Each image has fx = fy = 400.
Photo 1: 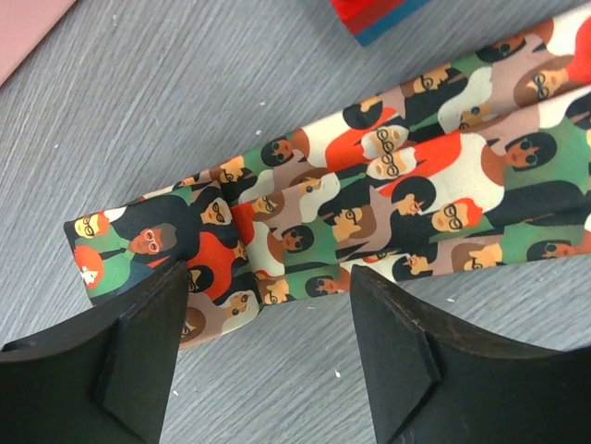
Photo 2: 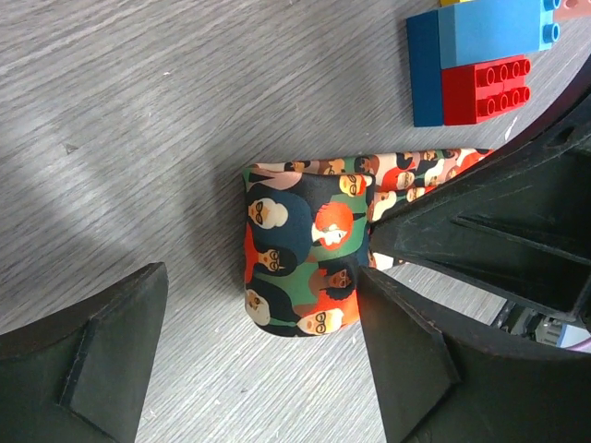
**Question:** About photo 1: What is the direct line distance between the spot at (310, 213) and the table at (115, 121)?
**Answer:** 10.8 cm.

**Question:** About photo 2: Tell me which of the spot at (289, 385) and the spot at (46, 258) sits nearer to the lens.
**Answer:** The spot at (46, 258).

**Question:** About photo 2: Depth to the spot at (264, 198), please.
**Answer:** 14.6 cm.

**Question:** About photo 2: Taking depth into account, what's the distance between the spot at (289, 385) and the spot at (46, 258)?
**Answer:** 14.2 cm.

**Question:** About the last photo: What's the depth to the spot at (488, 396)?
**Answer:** 6.4 cm.

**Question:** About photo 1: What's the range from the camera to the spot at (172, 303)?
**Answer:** 12.5 cm.

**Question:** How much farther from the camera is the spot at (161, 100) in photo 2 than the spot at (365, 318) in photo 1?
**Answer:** 2.4 cm.

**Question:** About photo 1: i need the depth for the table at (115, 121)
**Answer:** 18.6 cm.

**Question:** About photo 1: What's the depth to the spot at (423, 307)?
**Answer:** 10.0 cm.

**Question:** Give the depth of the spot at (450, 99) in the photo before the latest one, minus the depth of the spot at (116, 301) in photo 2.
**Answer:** 3.6 cm.

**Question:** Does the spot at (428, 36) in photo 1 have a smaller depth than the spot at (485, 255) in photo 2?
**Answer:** Yes.

